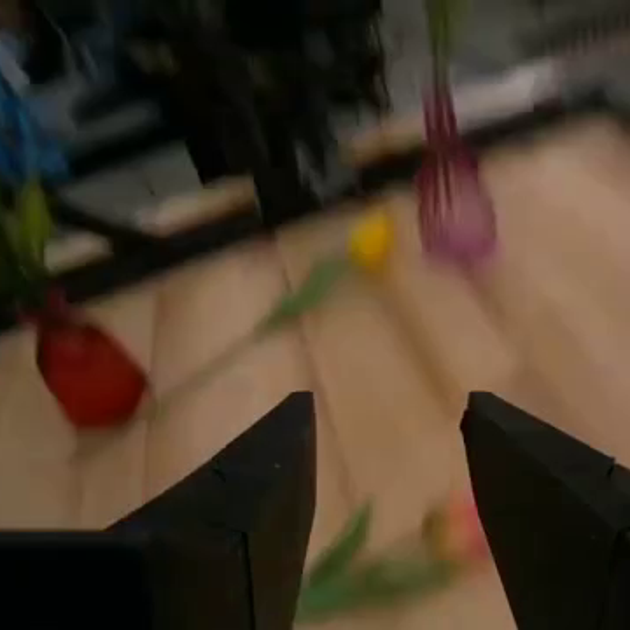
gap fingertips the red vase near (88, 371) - 37 cm.
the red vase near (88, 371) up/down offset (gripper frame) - 13 cm down.
